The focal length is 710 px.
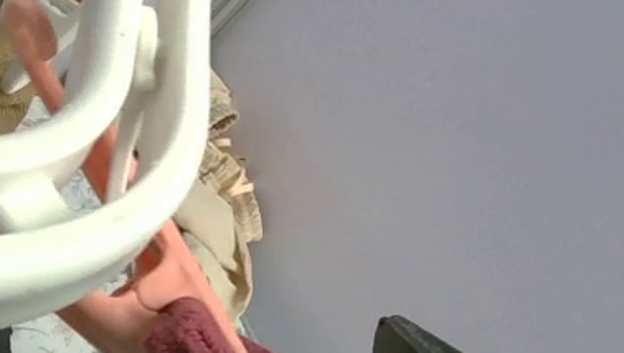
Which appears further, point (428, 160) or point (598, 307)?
point (428, 160)

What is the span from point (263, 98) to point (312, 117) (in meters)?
0.081

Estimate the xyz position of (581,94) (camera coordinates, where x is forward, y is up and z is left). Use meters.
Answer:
(0.762, 0.079, -0.264)

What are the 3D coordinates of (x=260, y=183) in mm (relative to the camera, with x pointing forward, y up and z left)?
(954, -11, 72)

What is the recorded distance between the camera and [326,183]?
35.62 inches

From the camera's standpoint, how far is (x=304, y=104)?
92.0 centimetres

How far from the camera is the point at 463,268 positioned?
2.690 feet

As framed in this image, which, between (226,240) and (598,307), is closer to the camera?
(598,307)

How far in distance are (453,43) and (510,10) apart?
66 millimetres

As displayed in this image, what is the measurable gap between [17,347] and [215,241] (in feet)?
0.964

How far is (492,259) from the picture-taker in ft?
2.636

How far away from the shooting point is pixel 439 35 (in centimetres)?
83.4

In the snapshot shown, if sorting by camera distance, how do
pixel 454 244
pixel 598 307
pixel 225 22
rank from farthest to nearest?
pixel 225 22 → pixel 454 244 → pixel 598 307

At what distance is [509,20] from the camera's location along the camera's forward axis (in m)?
0.797

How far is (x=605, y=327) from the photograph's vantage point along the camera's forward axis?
0.748m

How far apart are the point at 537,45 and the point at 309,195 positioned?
31.1cm

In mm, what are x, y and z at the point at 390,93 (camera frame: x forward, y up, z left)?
(863, 95, -87)

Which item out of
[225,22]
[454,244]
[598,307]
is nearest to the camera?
[598,307]

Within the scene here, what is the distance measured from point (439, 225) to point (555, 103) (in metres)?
0.175

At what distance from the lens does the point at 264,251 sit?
0.950m

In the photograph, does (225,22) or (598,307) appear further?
(225,22)

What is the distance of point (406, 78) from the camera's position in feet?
2.797

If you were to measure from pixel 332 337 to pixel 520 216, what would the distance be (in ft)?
0.898
